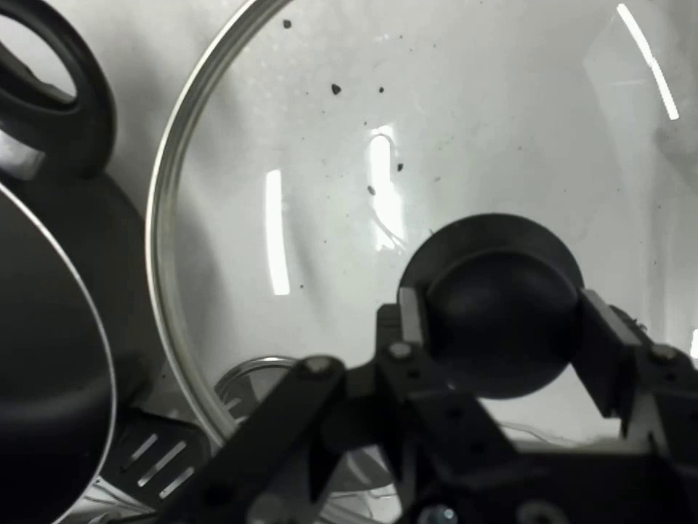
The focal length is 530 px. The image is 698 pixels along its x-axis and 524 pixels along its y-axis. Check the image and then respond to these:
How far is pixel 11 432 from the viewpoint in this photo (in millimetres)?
381

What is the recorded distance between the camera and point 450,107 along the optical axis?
1.027 feet

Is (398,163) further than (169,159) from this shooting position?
Yes

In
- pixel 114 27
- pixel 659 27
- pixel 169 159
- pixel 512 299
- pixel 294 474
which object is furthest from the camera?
pixel 114 27

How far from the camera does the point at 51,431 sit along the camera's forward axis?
0.37 meters

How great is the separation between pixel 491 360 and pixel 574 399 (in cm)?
25.5

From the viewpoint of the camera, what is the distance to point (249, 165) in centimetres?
33.6

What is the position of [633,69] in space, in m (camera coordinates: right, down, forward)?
(0.162, -0.110, 0.291)

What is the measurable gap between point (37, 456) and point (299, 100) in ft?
0.93

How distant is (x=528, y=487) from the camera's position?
0.07m

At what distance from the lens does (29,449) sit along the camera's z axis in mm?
371

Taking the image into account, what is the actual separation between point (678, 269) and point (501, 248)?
0.23 metres

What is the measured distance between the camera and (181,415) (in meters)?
0.38

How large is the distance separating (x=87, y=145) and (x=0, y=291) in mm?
194

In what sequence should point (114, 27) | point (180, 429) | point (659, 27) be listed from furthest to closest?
point (180, 429) → point (114, 27) → point (659, 27)

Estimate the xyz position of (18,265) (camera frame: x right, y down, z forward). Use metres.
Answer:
(-0.212, 0.002, 0.364)

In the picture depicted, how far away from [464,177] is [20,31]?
270mm

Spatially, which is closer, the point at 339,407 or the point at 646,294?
the point at 339,407

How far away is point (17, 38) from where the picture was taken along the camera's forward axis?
324 millimetres

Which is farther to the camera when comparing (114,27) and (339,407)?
(114,27)

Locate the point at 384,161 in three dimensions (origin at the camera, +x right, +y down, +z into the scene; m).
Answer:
(0.022, -0.062, 0.327)

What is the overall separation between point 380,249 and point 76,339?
0.21 m

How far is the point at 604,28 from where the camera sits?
28.7 cm
